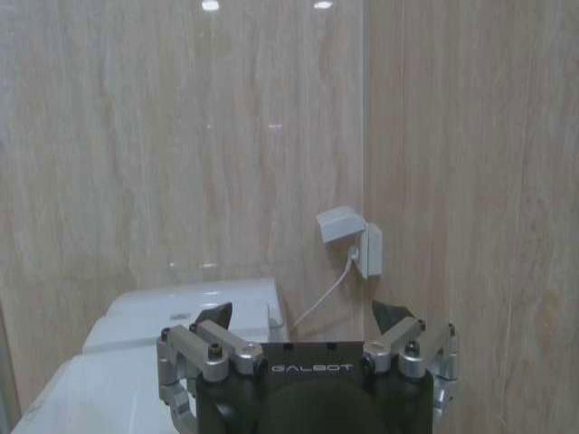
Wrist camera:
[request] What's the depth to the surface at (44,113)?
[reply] around 30.6 in
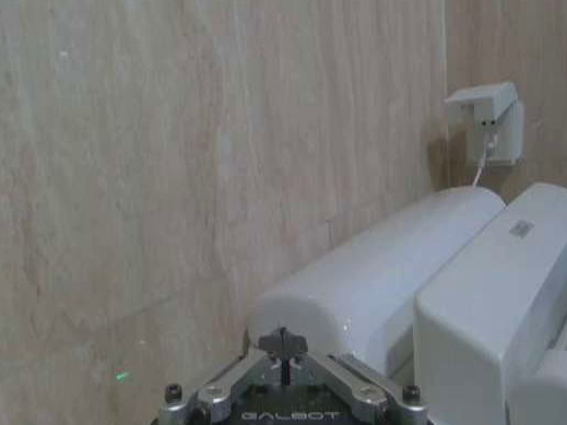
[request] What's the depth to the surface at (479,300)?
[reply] around 11.3 in
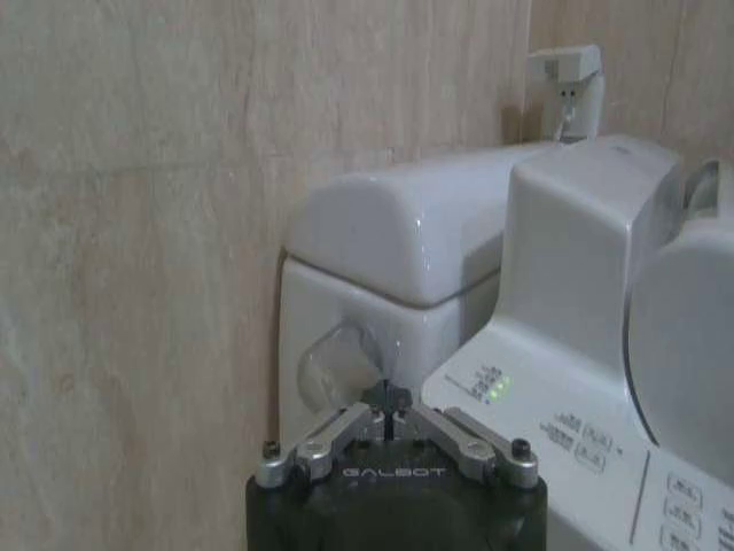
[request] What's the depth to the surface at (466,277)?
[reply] around 10.5 in
